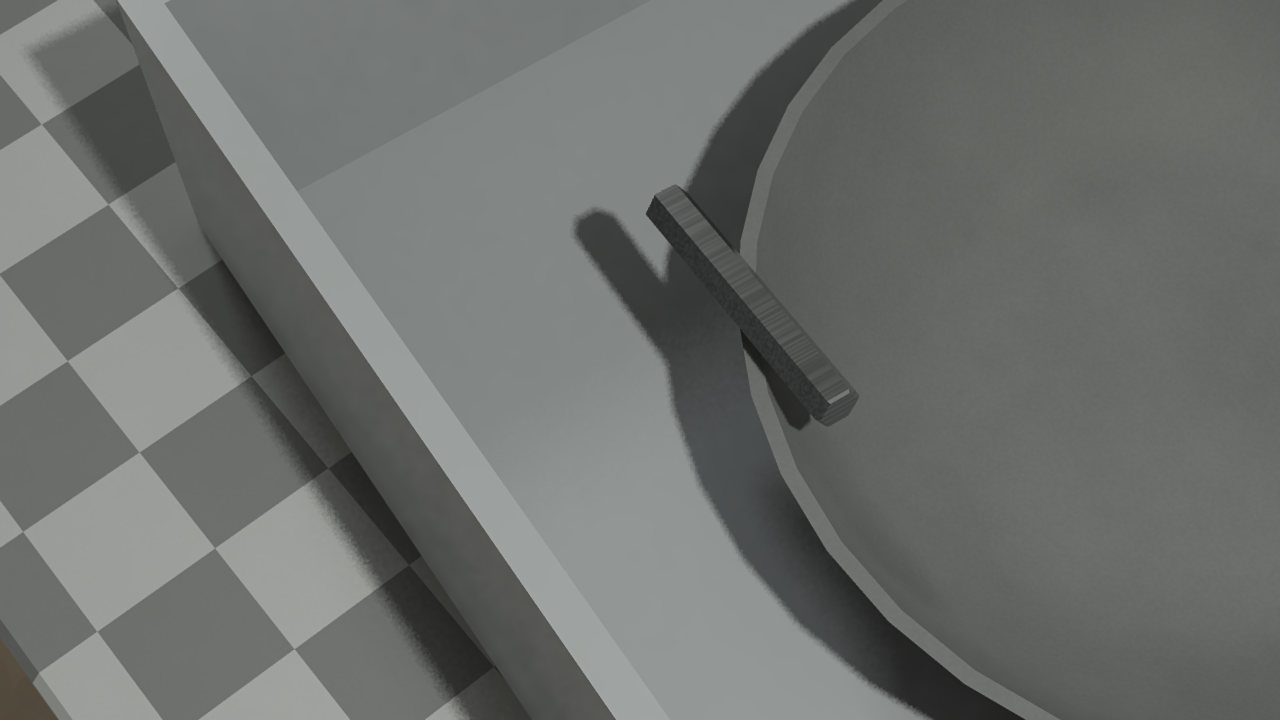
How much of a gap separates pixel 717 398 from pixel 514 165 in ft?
0.227

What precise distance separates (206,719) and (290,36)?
5.05 inches

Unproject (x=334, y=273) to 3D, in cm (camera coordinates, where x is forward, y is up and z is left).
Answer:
(33.8, 1.4, 5.0)

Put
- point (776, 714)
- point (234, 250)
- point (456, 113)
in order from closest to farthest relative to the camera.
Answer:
point (776, 714) < point (234, 250) < point (456, 113)

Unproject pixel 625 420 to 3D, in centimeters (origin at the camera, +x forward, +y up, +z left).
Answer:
(40.6, -1.2, 0.3)

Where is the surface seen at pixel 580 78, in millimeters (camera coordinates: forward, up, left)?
(445, 60, 13)

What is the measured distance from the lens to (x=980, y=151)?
41.9 centimetres

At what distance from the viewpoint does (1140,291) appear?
41.4 cm

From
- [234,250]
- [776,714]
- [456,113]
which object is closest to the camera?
[776,714]

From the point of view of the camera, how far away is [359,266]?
1.389 feet

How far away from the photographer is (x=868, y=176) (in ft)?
1.333

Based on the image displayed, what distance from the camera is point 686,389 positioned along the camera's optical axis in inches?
16.09

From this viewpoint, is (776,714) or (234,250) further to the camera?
(234,250)

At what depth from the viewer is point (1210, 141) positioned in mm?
426

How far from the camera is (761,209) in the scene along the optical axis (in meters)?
0.381

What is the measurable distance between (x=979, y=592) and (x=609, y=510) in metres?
0.072

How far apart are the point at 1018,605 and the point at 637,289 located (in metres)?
0.101

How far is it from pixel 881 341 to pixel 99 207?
16.6 cm

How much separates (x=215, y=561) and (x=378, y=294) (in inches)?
2.50

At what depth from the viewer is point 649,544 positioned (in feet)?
1.289

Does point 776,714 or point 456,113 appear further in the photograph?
point 456,113

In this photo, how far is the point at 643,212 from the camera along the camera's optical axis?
16.88 inches
